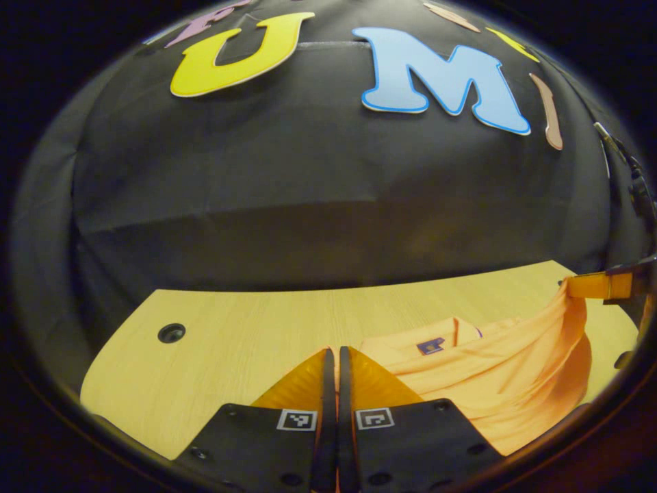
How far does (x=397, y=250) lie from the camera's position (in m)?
0.39

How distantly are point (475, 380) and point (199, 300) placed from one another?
1.591 ft

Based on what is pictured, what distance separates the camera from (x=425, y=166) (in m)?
0.33

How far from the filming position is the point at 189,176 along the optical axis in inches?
13.17

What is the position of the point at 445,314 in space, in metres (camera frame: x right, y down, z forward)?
(0.198, 0.131, 0.311)

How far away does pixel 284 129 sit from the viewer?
12.37 inches

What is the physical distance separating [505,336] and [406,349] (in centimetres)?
15.9

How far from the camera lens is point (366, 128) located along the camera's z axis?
313 millimetres

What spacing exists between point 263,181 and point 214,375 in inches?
13.78

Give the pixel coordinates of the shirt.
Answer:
(499, 383)

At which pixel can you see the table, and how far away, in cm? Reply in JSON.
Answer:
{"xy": [226, 343], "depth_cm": 27.2}

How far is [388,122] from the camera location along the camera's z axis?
0.31 m

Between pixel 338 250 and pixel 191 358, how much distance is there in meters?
0.33

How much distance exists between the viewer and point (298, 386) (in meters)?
0.09

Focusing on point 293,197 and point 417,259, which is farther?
point 417,259

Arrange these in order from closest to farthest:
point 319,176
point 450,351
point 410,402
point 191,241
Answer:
point 410,402, point 450,351, point 319,176, point 191,241

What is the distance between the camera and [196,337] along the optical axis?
0.899ft

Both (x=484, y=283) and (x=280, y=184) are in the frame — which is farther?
(x=484, y=283)

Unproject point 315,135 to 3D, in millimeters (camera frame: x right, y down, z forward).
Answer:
(-24, -210, 319)
